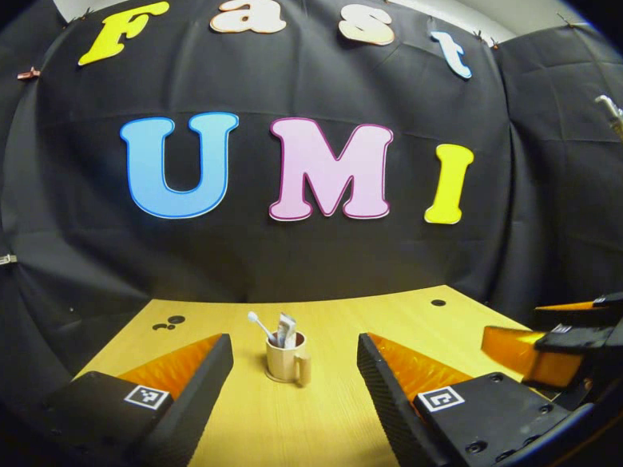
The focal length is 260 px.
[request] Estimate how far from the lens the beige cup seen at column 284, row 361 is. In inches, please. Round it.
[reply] It's roughly 16 in from the lens.
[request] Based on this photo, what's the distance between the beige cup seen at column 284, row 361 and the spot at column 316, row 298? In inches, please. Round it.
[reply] It comes to 14 in.
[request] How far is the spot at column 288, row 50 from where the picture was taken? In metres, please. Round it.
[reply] Somewhere near 0.59 m.
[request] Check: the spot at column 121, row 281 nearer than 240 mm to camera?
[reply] nope
